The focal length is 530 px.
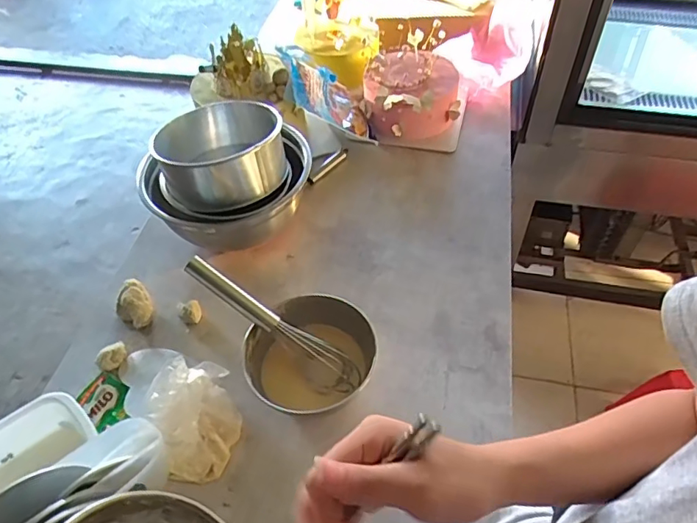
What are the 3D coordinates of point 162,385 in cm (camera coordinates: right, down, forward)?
(-20.3, 13.5, 57.8)

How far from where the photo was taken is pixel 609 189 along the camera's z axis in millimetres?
1210

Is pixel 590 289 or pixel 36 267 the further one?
pixel 36 267

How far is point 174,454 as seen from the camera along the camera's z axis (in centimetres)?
58.5

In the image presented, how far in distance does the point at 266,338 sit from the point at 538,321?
1.116 metres

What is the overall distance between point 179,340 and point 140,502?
45.1cm

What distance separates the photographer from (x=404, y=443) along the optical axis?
26.4cm

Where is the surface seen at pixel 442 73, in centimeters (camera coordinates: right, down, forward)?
(17.5, -34.7, 97.9)

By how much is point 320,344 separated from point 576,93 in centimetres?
84.0

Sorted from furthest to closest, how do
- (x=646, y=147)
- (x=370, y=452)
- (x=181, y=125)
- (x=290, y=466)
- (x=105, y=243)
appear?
(x=105, y=243) > (x=646, y=147) > (x=181, y=125) > (x=290, y=466) > (x=370, y=452)

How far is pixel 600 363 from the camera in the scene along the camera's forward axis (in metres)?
1.527

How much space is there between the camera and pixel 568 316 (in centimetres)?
155.3

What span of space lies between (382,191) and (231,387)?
0.421 m

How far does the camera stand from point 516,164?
1.178 metres

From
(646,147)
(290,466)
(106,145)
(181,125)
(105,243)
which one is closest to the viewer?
(290,466)

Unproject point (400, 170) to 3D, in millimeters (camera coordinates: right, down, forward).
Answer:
(93, -163, 948)

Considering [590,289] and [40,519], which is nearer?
[40,519]

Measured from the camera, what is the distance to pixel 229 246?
2.526 ft

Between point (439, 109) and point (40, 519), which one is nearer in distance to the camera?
point (40, 519)

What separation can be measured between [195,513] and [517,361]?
1.355 metres

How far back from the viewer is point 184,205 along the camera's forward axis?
0.753m

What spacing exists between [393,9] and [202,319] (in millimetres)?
978

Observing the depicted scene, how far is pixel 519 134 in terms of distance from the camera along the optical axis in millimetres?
1186
